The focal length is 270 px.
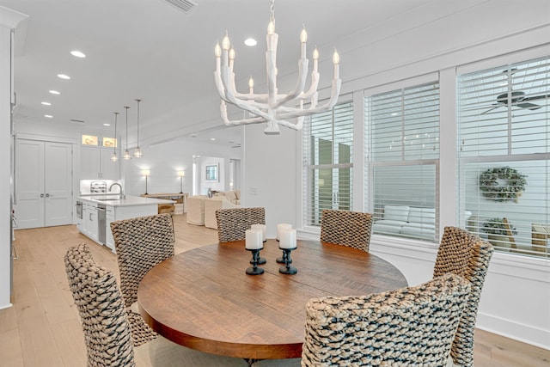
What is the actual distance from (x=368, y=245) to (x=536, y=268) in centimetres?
122

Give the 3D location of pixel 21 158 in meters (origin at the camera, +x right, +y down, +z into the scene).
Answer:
(-6.30, -0.62, 6.70)

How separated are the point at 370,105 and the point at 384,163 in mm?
654

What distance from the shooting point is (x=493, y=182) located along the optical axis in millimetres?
2221

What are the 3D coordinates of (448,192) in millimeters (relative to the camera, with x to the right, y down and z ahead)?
(1517, 75, 2365)

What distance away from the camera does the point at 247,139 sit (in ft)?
14.0

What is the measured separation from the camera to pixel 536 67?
2.01m

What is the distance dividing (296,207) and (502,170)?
6.90 feet

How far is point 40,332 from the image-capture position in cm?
224

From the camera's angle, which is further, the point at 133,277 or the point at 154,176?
the point at 154,176

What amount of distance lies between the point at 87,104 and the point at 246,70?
376 centimetres

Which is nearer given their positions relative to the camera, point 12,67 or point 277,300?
point 277,300

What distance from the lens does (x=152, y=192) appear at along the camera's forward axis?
32.6ft

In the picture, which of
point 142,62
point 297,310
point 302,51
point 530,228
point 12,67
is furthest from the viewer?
point 142,62

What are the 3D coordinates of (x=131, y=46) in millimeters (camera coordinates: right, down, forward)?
(-1677, -1602, 3166)

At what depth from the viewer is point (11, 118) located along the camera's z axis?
109 inches

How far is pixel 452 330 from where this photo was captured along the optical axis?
662 mm

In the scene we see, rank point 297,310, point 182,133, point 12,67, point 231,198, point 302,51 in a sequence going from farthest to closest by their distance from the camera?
point 231,198 > point 182,133 > point 12,67 > point 302,51 > point 297,310

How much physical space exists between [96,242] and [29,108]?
328cm

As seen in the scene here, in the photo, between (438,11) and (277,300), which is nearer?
(277,300)

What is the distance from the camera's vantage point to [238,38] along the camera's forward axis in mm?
2969

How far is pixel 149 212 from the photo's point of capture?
4988 millimetres

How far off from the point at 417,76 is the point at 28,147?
8689 millimetres
